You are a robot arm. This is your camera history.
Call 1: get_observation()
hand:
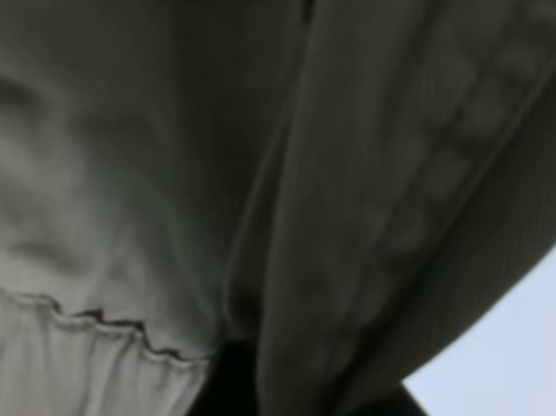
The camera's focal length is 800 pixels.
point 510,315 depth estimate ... 227mm
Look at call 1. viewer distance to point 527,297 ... 224mm
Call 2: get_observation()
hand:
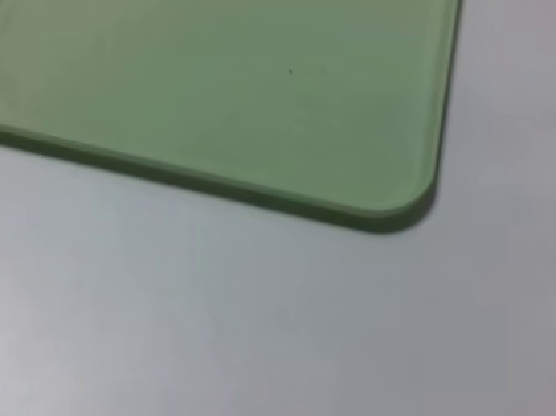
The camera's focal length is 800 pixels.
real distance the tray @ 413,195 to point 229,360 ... 125mm
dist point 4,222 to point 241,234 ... 113mm
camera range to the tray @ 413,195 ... 407mm
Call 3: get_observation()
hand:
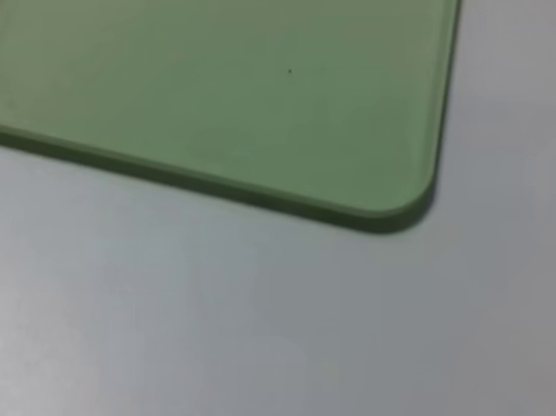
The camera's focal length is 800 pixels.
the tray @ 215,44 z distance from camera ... 451mm
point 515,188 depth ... 425mm
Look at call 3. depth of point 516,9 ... 492mm
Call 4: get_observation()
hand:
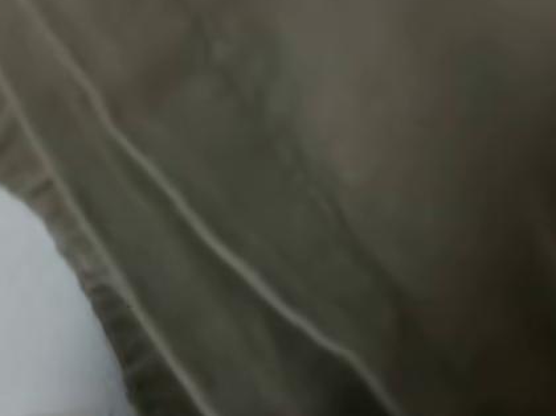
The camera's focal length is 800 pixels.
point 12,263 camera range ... 174mm
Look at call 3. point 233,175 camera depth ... 408mm
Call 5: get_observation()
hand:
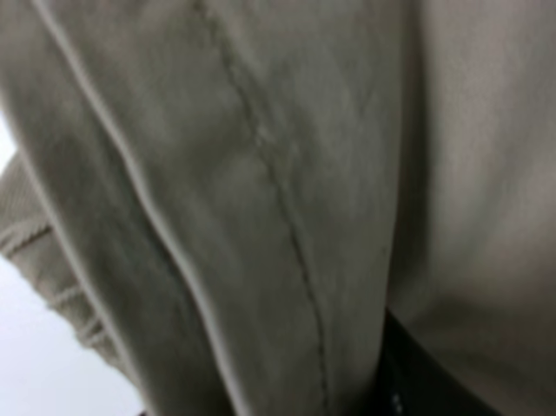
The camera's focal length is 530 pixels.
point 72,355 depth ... 207mm
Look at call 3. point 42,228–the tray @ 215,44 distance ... 145mm
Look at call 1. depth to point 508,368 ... 236mm
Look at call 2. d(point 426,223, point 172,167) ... 131mm
